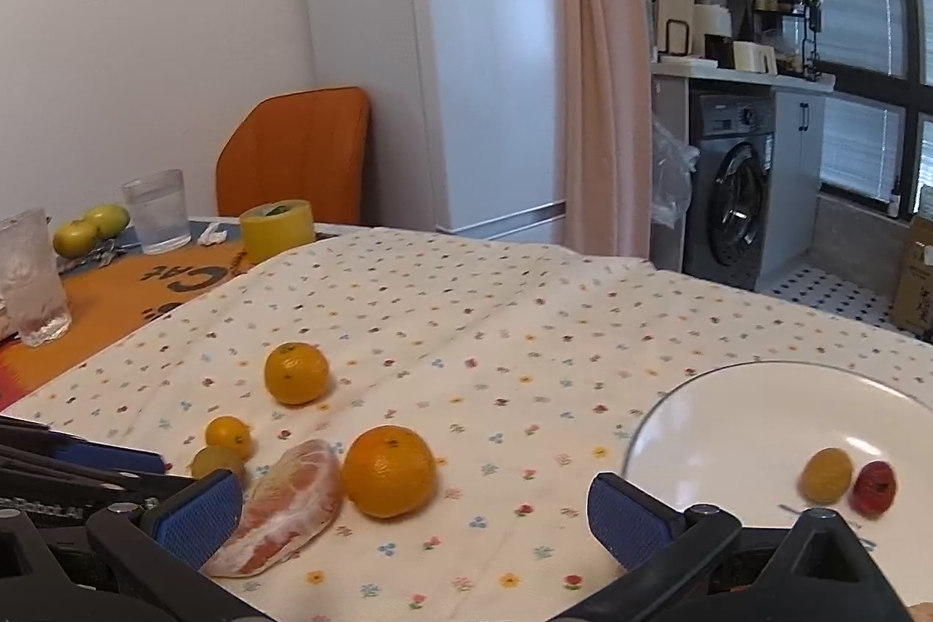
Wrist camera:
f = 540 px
Width of the yellowish fruit at (x=390, y=467) please. In inches, please.
About 1.7 inches across.
Checking: how far is the peeled citrus segment at (x=293, y=503) from my camera right now? In inches, please.
Roughly 8.9 inches.
